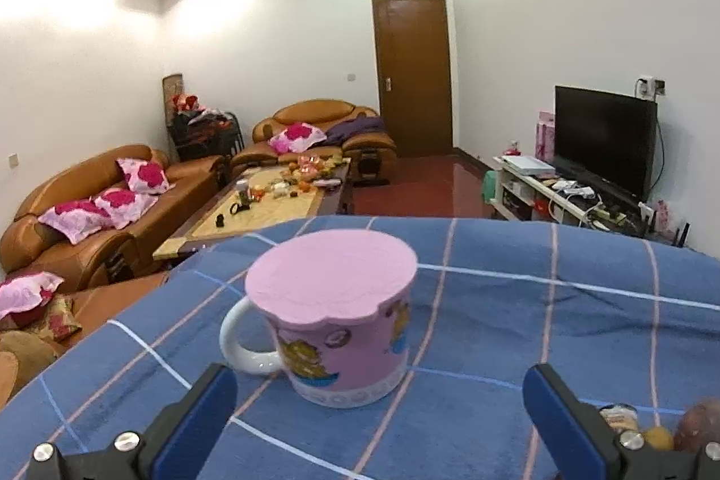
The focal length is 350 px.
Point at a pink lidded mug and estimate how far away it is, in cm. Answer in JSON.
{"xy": [337, 322], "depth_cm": 16.1}
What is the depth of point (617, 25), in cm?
111.0
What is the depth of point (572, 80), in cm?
165.5
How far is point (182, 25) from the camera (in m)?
2.993
